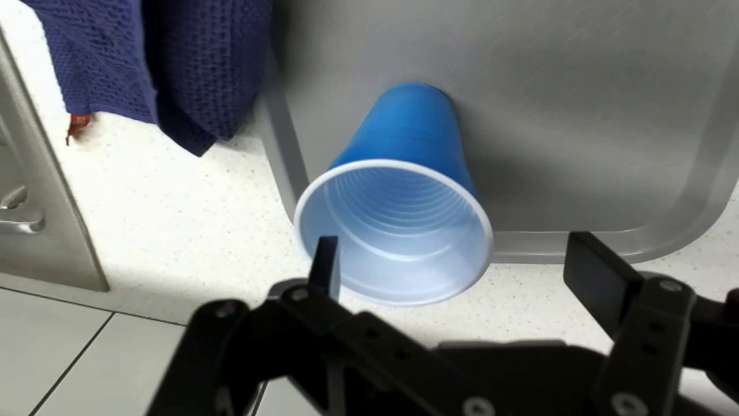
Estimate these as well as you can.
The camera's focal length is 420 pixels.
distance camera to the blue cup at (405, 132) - 188 mm
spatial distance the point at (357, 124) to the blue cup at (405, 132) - 112 mm
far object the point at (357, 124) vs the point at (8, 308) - the point at (8, 308)
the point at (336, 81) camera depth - 278 mm
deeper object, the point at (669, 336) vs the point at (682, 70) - the point at (682, 70)
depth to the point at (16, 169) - 420 mm
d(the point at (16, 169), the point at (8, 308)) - 184 mm
